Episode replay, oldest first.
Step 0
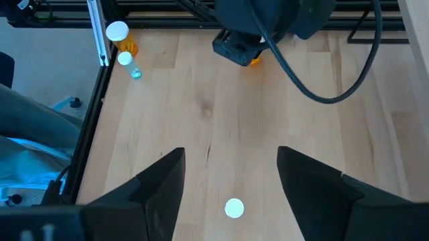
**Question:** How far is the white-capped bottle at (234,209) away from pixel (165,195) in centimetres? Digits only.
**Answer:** 26.1

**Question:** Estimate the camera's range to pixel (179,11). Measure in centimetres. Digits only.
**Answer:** 52.2

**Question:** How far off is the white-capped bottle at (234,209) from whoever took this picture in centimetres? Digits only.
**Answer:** 30.5

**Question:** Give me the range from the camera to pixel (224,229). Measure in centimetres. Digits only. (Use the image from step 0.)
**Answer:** 35.3

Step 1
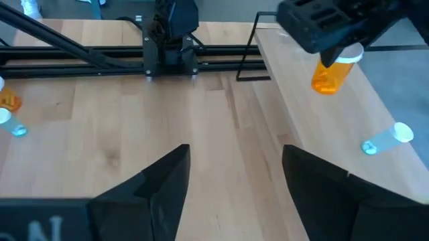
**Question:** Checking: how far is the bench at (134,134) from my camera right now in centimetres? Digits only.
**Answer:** 43.7

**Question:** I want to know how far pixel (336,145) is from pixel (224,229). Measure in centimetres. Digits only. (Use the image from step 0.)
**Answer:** 24.6

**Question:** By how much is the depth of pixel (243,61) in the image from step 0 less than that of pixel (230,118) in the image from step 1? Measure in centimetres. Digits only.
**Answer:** 22.4

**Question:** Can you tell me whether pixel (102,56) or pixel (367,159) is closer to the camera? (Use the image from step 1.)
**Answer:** pixel (367,159)

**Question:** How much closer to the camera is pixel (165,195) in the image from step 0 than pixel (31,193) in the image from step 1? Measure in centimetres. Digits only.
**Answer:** 28.5

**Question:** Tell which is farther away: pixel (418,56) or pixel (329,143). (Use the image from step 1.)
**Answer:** pixel (418,56)

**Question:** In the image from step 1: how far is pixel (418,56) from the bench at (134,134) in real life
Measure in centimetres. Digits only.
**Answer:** 293.8

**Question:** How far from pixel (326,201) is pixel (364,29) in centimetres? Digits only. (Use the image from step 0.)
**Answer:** 53.0

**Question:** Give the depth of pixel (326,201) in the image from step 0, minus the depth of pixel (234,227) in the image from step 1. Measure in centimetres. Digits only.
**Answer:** -31.2

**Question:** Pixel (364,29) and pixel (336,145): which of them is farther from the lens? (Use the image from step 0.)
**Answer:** pixel (364,29)

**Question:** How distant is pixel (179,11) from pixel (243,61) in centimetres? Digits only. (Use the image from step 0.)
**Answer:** 33.7

